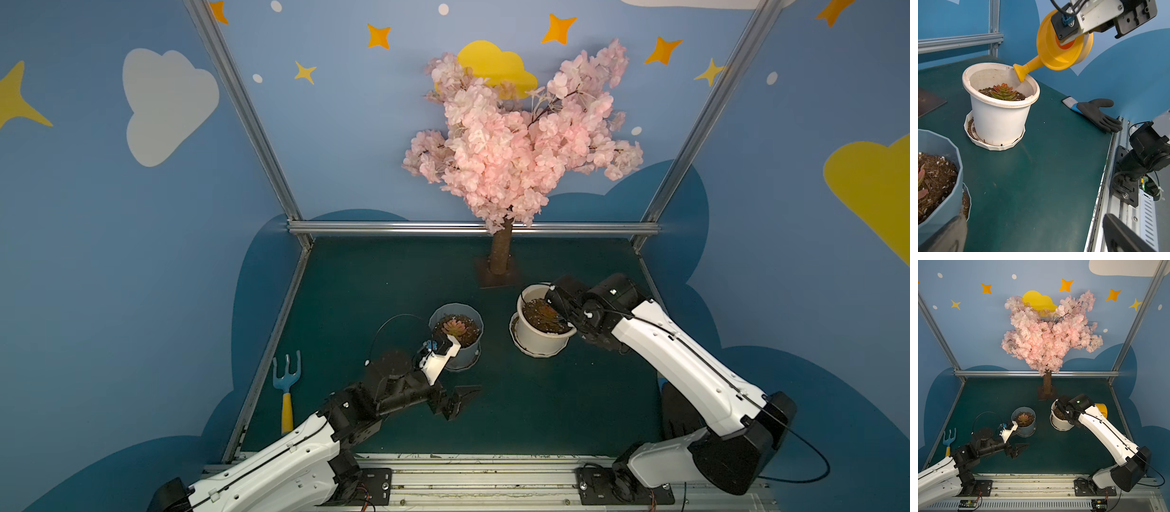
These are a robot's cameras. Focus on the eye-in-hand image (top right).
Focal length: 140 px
> Which direction and how far sideways to align the fingertips with the succulent at (1002, 92)? A rough figure will do.
Left 73 mm.
> To grab the yellow watering can at (1062, 50), do I steer left or right?
Right.
> Is the target, the white saucer at (995, 146), left or right of where the fingers are?
Left.
> How much left-right adjustment before the fingers are lined up with the blue-grey pot at (940, 174)? A rough figure will do.
Left 137 mm.
> how much to nudge the hand left or right for the white pot at (999, 118)
A rough figure will do.
Left 74 mm.
